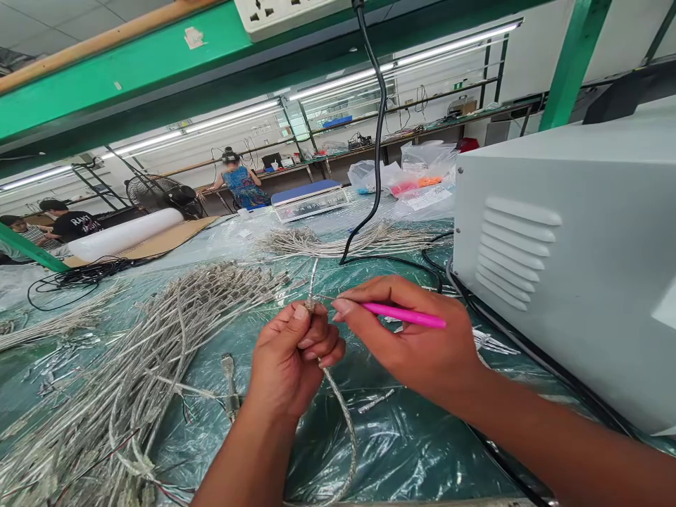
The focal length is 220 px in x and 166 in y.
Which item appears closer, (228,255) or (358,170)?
(228,255)

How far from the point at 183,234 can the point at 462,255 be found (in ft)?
3.84

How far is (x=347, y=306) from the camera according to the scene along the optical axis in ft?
0.53

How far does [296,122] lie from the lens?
2.92 meters

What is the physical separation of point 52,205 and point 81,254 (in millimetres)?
2893

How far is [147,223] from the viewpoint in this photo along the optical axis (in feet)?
3.49

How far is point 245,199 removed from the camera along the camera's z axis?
8.216 feet

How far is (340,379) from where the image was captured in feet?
0.87

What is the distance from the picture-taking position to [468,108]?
318.9 centimetres

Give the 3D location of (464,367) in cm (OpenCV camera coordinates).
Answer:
(7.5, 9.2, 14.6)

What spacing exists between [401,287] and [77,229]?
445.7cm

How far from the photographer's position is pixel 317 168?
11.270 ft

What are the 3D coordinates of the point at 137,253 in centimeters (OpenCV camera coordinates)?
(-87.7, -0.1, 86.1)

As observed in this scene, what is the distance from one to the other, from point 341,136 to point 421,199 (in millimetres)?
2986

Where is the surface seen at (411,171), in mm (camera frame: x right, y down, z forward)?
(272, -411, 905)

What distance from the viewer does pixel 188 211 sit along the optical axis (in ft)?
4.69

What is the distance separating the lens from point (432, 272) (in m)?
0.43

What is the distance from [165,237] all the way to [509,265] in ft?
4.21

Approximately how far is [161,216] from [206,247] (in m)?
0.65
